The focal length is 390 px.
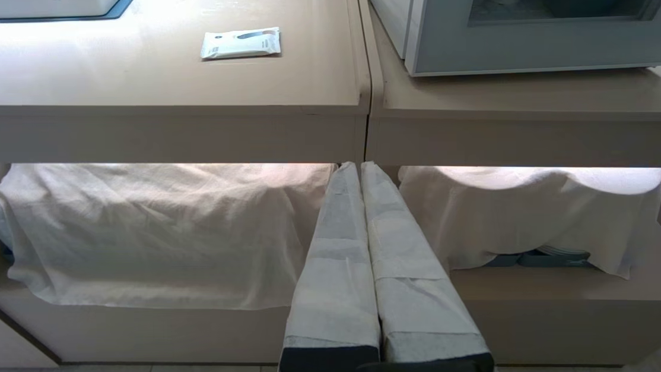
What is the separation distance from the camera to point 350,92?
520 millimetres

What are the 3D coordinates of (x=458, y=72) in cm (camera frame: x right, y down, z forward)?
(17.4, -15.5, 53.5)

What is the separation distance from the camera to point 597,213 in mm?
777

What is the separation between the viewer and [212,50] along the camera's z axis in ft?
1.974

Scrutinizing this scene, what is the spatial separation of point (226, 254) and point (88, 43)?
0.465 m

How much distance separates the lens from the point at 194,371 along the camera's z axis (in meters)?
1.097

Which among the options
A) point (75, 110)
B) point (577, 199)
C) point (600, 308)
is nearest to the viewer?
point (75, 110)

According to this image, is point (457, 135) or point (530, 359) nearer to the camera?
point (457, 135)

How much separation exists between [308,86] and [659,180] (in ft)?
2.363

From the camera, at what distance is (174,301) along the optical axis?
32.96 inches

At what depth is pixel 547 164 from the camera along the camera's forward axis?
568 millimetres

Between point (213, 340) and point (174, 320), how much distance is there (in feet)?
0.435

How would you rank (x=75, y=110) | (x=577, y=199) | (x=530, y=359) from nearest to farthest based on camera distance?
(x=75, y=110) → (x=577, y=199) → (x=530, y=359)

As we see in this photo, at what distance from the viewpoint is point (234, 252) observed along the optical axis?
82.9cm

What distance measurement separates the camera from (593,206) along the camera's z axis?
0.771 m

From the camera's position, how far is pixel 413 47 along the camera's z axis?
0.519 meters

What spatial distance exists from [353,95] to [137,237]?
59.3cm

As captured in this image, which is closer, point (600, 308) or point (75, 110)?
point (75, 110)

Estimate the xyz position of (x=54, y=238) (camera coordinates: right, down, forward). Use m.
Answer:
(-0.611, 0.116, 0.832)

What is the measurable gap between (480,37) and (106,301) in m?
0.888

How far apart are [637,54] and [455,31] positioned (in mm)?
275

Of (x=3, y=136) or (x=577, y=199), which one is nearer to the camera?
(x=3, y=136)

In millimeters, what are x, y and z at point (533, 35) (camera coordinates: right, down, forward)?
(265, -196, 512)
